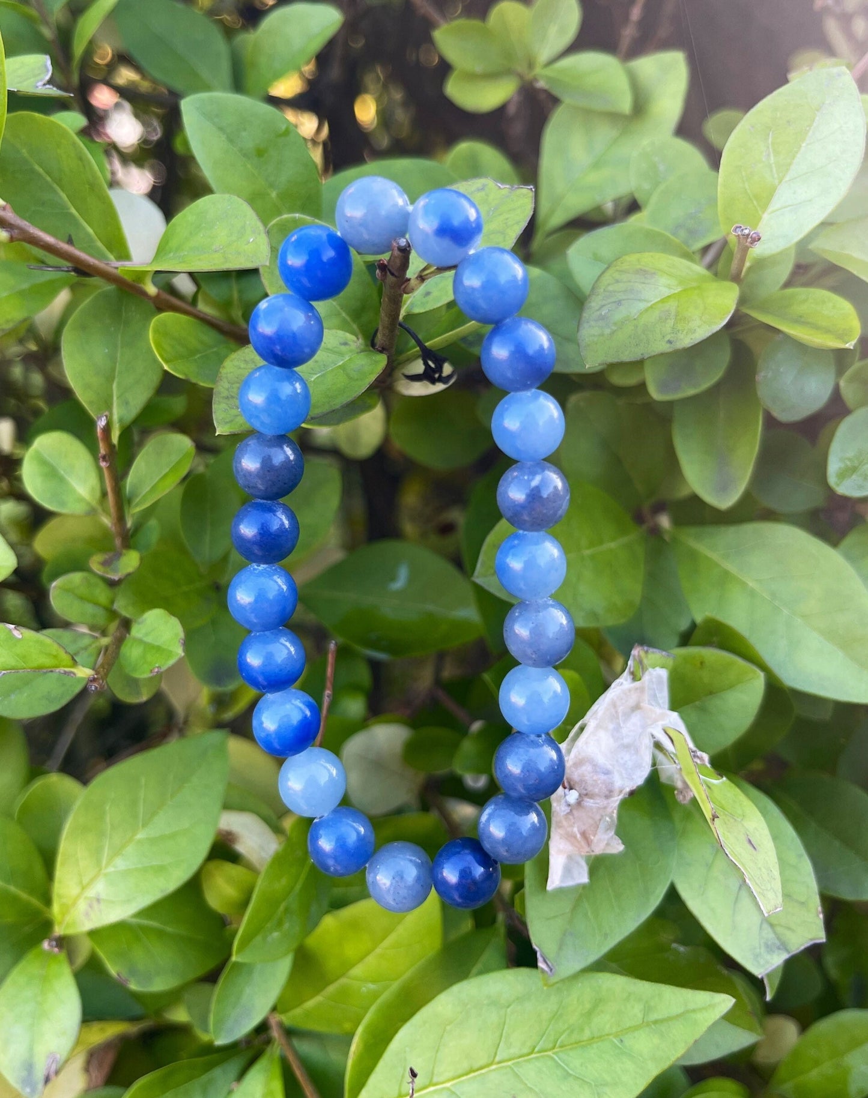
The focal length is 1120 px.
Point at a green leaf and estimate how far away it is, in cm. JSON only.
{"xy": [140, 831], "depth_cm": 13.8}
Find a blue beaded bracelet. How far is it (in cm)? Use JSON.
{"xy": [514, 560], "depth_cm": 12.4}
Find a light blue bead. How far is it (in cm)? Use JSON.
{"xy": [372, 214], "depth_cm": 11.2}
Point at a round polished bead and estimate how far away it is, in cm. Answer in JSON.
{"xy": [445, 226], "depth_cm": 10.9}
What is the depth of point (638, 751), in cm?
12.6
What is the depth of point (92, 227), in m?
0.14
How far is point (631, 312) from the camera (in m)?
0.12
